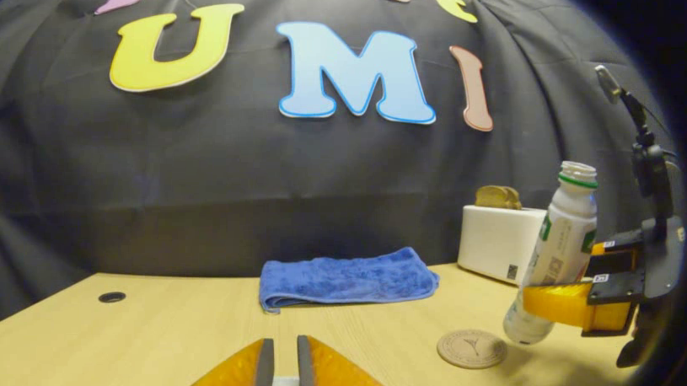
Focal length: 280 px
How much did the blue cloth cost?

I can't tell the price of the blue cloth from the photo.

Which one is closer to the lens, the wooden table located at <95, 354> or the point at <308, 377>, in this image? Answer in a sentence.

Out of the wooden table located at <95, 354> and the point at <308, 377>, closest to the camera is the point at <308, 377>.

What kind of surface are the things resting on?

A light wooden table

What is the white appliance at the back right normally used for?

It is a toaster, normally used for browning slices of bread.

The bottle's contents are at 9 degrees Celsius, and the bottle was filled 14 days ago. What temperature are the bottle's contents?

9 degrees Celsius

